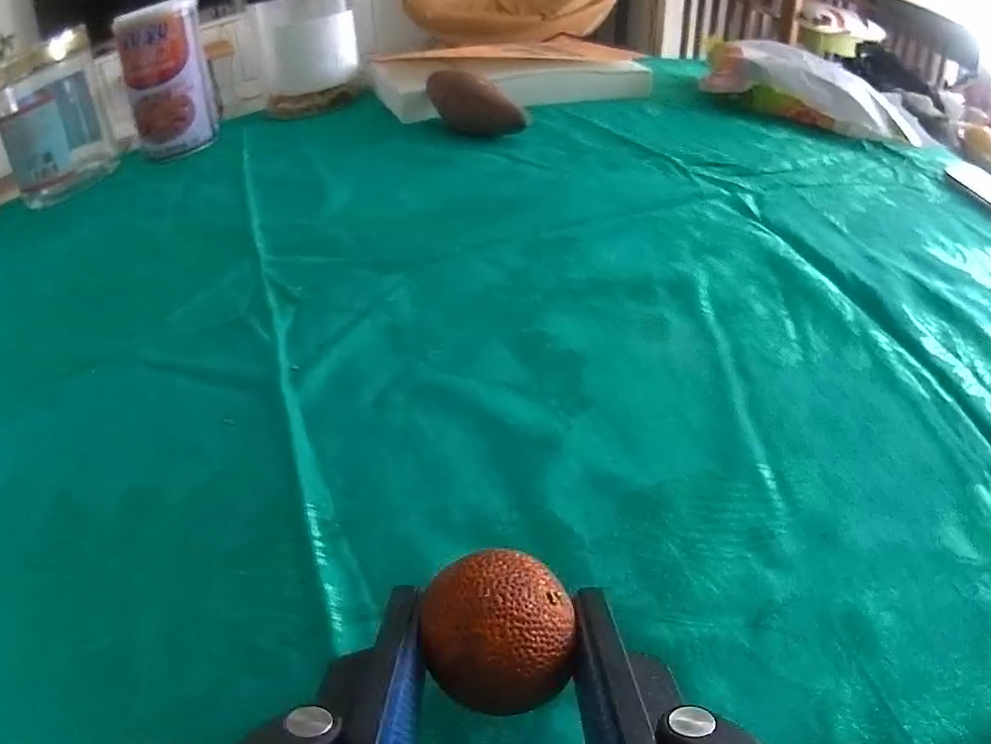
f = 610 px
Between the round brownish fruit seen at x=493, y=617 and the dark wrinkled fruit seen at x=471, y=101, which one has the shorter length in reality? round brownish fruit
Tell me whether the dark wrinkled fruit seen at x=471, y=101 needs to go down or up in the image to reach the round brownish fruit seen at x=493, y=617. down
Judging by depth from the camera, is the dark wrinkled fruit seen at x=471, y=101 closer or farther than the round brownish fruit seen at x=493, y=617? farther
